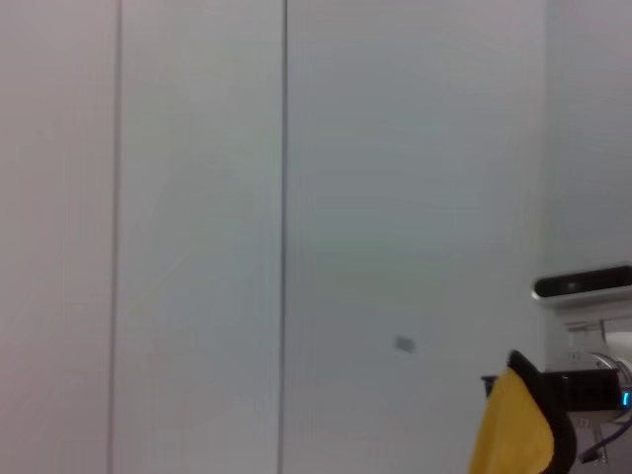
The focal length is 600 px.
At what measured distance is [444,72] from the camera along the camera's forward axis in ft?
2.112

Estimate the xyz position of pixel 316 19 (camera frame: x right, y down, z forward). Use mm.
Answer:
(8, -240, 659)

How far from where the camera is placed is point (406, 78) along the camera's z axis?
64.3 centimetres

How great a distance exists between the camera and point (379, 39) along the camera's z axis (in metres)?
0.648

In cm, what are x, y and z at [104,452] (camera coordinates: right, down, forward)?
(-18.0, 18.7, 53.3)

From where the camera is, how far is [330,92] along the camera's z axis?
0.662m

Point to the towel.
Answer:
(518, 424)

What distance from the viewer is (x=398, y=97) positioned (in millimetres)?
646

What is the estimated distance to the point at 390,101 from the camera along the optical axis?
2.125 ft

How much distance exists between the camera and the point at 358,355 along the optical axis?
2.220 feet

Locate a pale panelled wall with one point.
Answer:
[297,197]

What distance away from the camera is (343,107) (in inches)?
25.98
